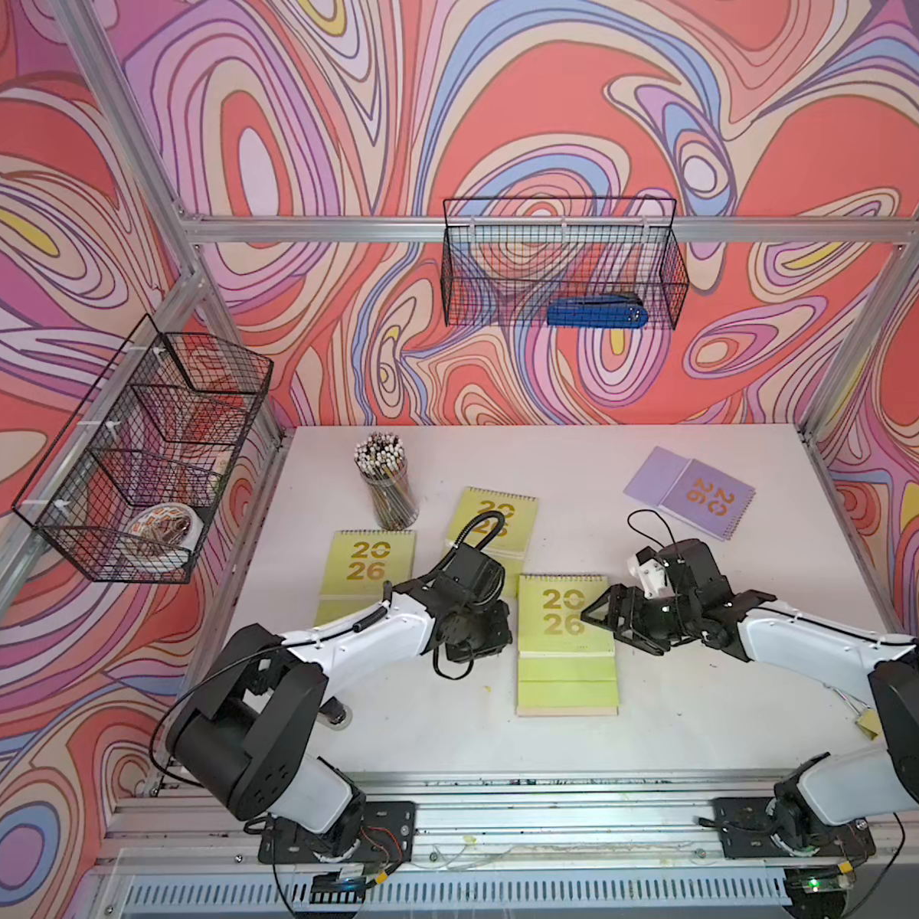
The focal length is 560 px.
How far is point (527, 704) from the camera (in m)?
0.834
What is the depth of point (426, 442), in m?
1.251
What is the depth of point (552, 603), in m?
0.926
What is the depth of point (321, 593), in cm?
97.4
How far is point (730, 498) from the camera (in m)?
1.098
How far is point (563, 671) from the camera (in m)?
0.871
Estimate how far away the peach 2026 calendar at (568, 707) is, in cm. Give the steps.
Actual size ≈ 15.5 cm
Endpoints: (517, 707), (620, 707)
Size in the image = 620 - 517 = 103 px
Depth = focal length · actual size / size in the image = 560 · 15.5 / 103 = 84.3 cm
